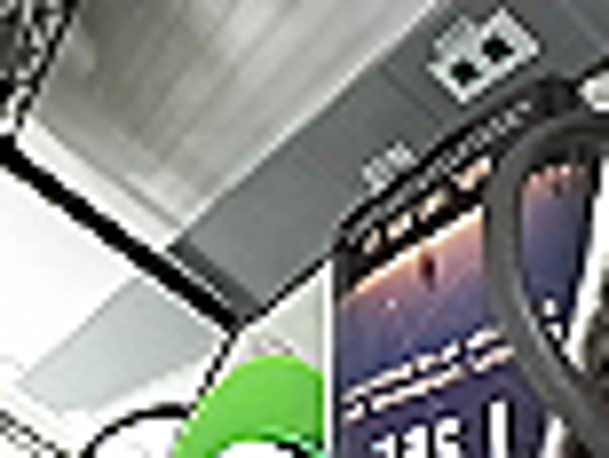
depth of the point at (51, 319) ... 126.9 cm
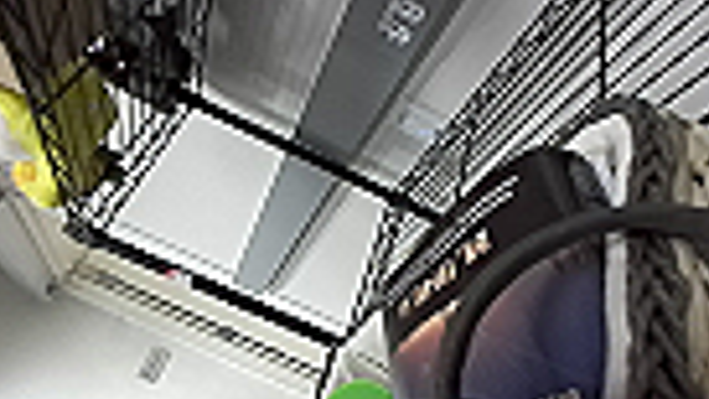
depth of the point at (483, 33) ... 65.8 cm
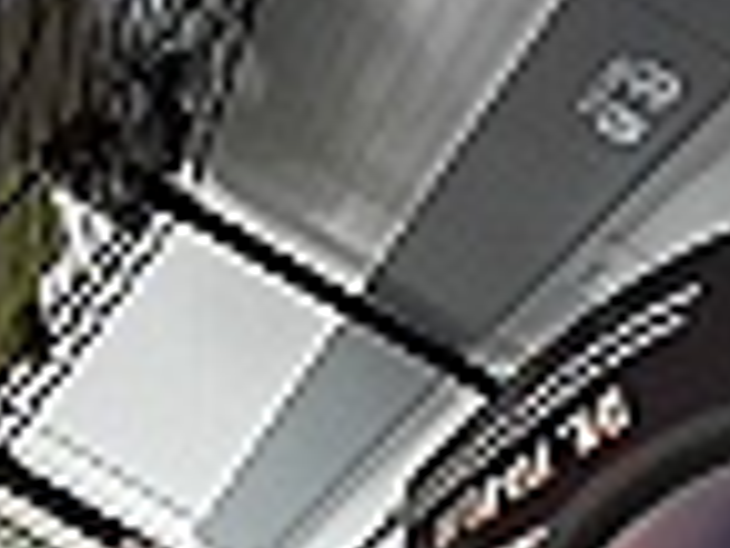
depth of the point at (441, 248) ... 84.5 cm
